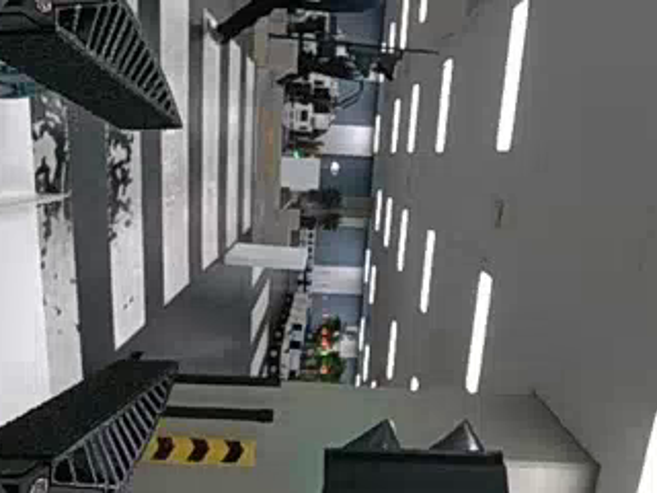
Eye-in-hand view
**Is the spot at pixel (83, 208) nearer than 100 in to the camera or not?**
yep

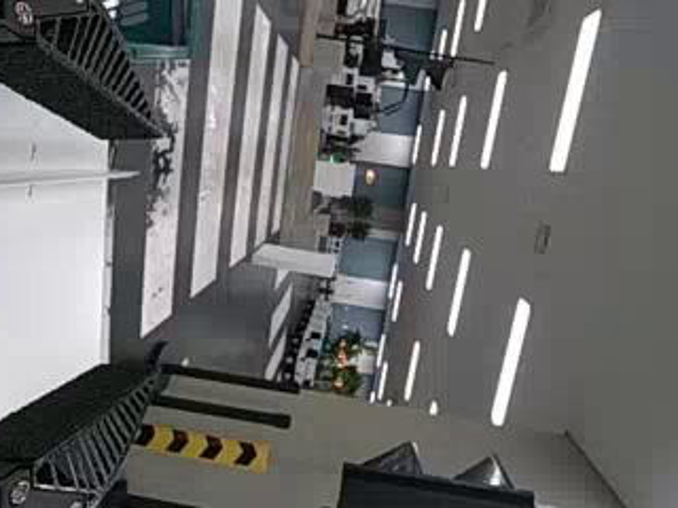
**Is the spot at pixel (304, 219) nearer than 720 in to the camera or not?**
yep

